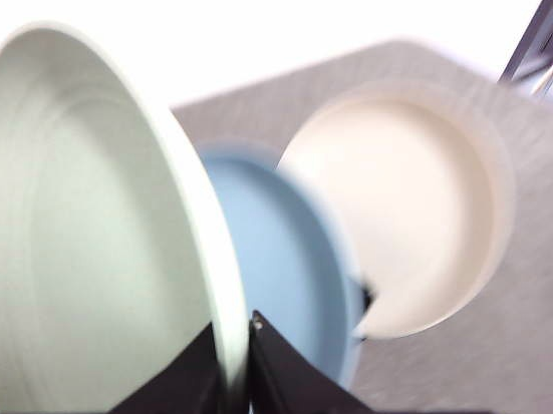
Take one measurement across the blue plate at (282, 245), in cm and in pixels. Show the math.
Physical size ≈ 16.1 cm
Opposite edges: (217, 151), (350, 377)
Size in pixels = √((350 − 217)² + (377 − 151)²) = 262 px
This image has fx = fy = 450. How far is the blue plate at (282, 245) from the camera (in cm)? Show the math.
Depth = focal length × physical size / size in pixels = 450 × 16.1 / 262 = 27.7 cm
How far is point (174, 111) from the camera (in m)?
0.61
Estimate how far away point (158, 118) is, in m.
0.11
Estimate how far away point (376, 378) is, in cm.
38.6
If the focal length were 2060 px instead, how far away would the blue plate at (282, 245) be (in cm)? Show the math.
Depth = focal length × physical size / size in pixels = 2060 × 16.1 / 262 = 126.6 cm
